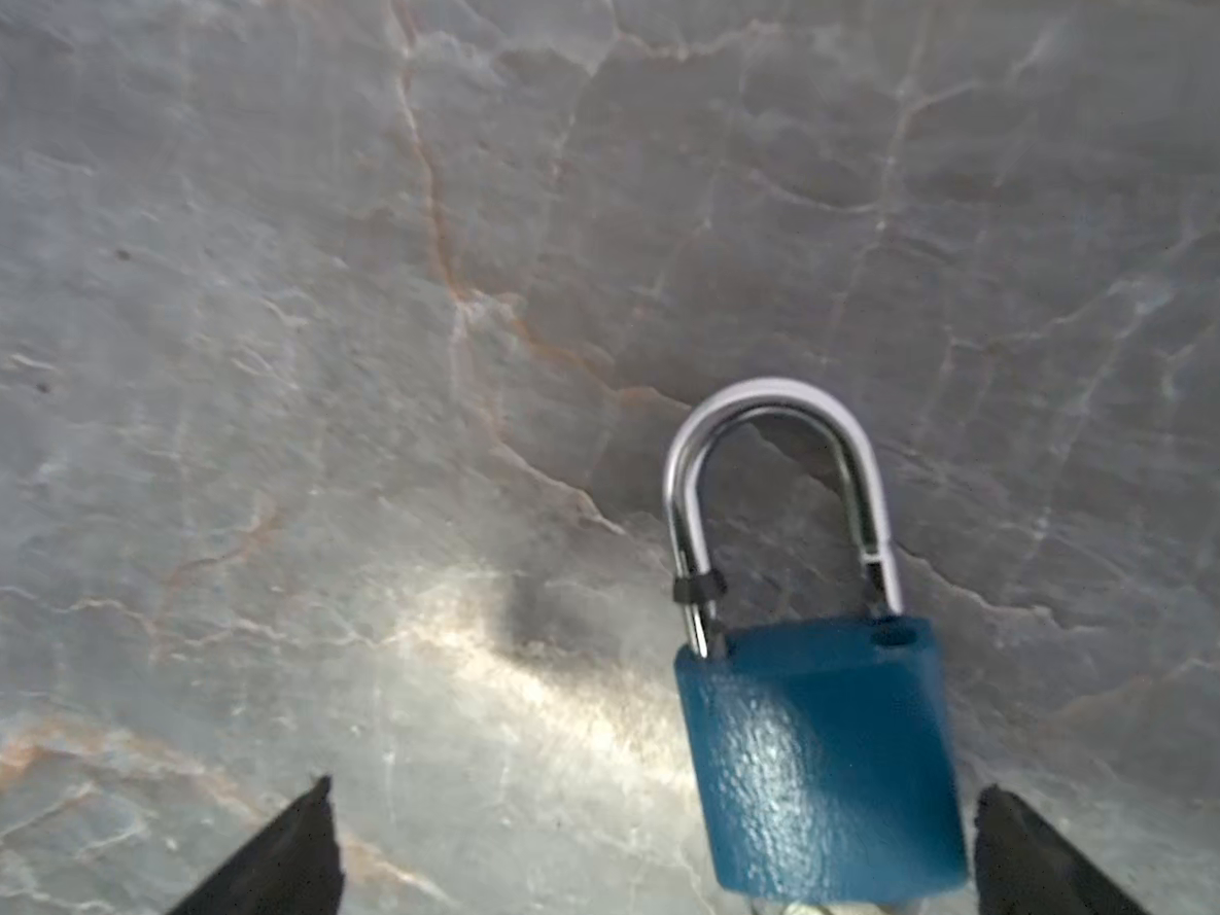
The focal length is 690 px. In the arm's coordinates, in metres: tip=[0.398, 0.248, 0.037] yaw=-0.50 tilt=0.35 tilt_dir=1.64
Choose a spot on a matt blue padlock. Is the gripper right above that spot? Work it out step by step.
Matt blue padlock: pixel (817, 729)
Spot straight below the gripper: (672, 736)
Gap right in the picture ≈ 0.023 m
Gap up in the picture ≈ 0.012 m
Picture right, in the arm's axes = (cos(yaw), sin(yaw)) = (cos(-0.50), sin(-0.50)) = (0.878, -0.479)
Picture up, in the arm's axes = (-sin(yaw), cos(yaw)) = (0.479, 0.878)
Move = gap right · picture right + gap up · picture up = 0.023 · (0.878, -0.479) + 0.012 · (0.479, 0.878) = (0.026, 0.000) m
Goal = tip + move = (0.398, 0.248) + (0.026, 0.000) = (0.424, 0.248) m
Length of the move = √(0.026² + 0.000²) = 0.026 m
Lined up (within 0.02 m)? 0.026 ≥ 0.02, so no
